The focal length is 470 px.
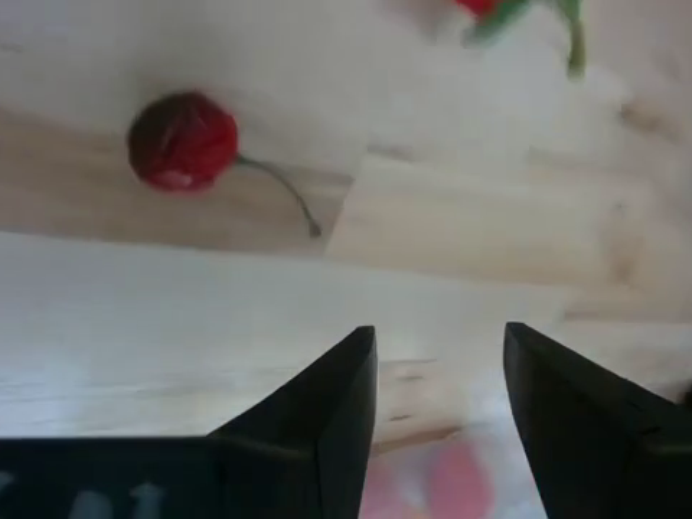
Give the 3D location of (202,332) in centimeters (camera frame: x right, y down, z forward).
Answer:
(-4.2, 2.2, 14.4)

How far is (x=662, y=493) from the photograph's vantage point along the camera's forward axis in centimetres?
4.9

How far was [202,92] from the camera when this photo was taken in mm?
108

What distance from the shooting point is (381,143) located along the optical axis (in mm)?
133

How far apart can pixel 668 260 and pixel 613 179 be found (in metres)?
0.104

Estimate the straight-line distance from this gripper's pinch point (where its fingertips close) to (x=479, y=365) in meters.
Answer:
0.130

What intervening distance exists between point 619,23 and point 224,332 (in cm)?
16.1

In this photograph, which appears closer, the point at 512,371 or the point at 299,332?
the point at 512,371

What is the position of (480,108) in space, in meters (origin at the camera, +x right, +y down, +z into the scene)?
(0.042, -0.047, 0.141)

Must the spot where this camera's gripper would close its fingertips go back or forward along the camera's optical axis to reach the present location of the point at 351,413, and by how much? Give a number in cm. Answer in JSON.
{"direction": "back", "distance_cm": 3.3}

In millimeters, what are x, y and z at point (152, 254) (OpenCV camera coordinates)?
(-49, -1, 125)

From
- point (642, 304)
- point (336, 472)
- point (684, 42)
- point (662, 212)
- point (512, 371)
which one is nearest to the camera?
point (336, 472)

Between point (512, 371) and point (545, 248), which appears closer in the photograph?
point (512, 371)

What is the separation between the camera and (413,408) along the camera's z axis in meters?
0.220

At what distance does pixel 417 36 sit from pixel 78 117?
0.265 feet

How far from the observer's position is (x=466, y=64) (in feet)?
0.427

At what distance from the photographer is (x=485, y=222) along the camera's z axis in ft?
0.557

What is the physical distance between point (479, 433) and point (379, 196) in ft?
0.607

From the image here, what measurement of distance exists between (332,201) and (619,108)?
117 mm

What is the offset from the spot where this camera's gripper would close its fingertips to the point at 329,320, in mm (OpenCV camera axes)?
(-27, 1, 56)

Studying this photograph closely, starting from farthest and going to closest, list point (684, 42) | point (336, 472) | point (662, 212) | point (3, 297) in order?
point (662, 212), point (684, 42), point (3, 297), point (336, 472)

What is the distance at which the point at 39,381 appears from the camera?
0.432 ft

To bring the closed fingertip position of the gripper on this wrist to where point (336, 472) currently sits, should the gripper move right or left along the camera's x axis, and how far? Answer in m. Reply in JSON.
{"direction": "left", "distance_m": 0.023}

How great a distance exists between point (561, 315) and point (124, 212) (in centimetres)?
20.6

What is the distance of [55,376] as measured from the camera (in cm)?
13.3

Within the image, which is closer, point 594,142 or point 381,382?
point 594,142

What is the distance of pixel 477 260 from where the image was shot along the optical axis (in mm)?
180
